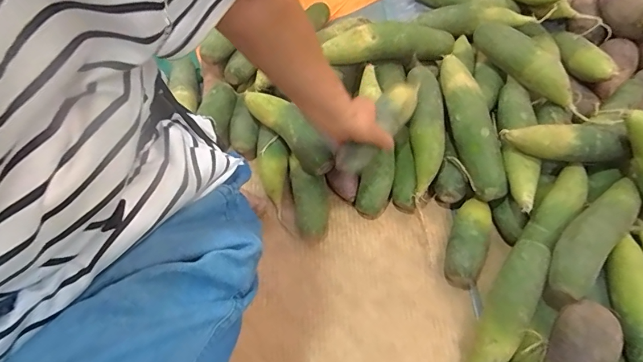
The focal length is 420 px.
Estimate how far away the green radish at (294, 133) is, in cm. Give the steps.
Endpoints: (248, 92), (325, 174)
Real size ≈ 18.3 cm
Apparent size = √((325 - 248)² + (174 - 92)²) = 112 px
Distance from the camera = focal length · real size / apparent size = 420 · 18.3 / 112 = 68.6 cm
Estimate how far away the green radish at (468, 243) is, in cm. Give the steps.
Endpoints: (478, 200), (457, 287)
Real size ≈ 13.4 cm
Apparent size = √((478 - 457)² + (287 - 200)²) = 89 px
Distance from the camera = focal length · real size / apparent size = 420 · 13.4 / 89 = 63.2 cm
